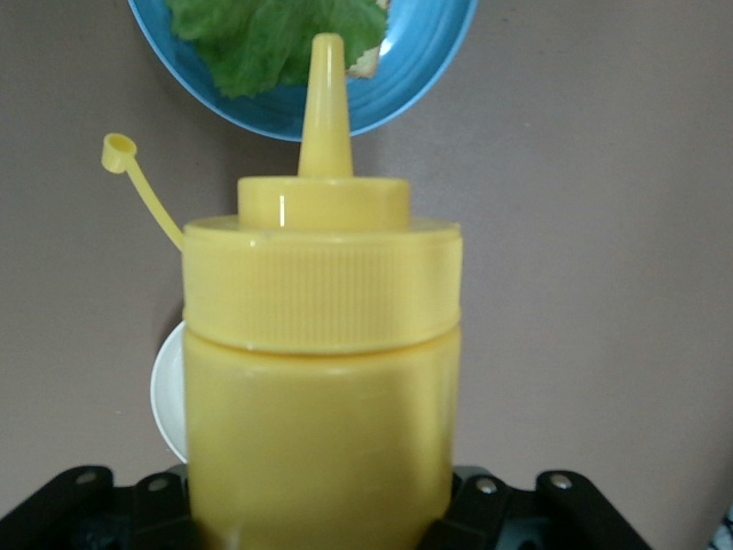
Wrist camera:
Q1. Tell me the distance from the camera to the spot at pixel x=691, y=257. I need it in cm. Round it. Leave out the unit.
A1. 35

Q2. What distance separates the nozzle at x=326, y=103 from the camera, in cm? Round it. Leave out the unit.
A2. 10

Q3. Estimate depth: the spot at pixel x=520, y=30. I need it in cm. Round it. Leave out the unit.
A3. 28

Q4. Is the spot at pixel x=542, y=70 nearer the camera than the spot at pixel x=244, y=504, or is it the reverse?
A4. spot at pixel x=244, y=504

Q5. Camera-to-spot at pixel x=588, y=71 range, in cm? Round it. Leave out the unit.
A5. 29

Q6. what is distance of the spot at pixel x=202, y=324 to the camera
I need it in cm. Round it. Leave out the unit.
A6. 8

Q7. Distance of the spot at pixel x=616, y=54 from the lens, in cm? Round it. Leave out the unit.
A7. 29

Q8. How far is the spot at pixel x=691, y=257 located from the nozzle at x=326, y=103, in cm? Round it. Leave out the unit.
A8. 36

